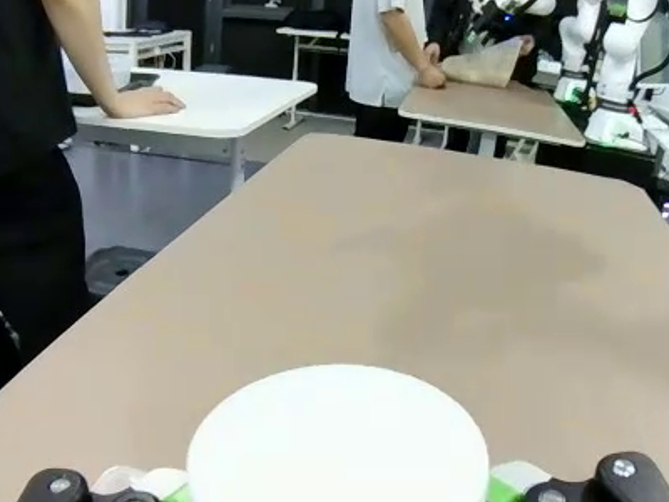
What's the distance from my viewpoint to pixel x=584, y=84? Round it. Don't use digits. two hundred forty-four centimetres
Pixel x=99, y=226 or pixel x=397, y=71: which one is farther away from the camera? pixel x=99, y=226
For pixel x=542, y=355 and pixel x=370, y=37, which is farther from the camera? pixel x=370, y=37
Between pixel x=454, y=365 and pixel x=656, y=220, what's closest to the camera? pixel x=454, y=365
